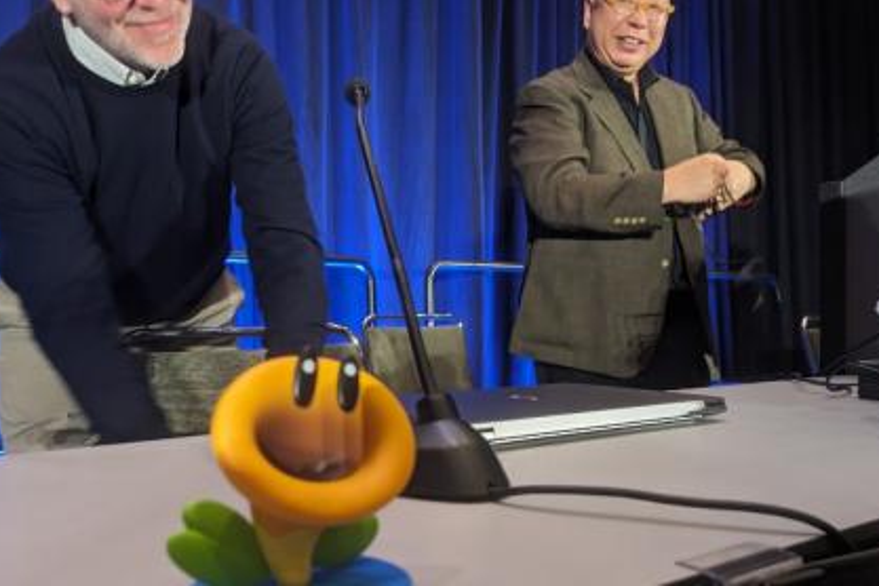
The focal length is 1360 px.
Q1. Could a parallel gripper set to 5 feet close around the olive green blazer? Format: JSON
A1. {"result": true}

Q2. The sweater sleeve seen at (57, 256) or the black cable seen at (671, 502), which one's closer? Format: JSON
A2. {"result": "black cable"}

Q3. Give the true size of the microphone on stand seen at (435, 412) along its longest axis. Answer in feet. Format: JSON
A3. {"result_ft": 1.4}

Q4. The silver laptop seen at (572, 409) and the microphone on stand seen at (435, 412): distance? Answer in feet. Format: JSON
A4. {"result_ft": 1.1}

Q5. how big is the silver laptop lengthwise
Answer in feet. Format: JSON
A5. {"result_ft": 1.2}

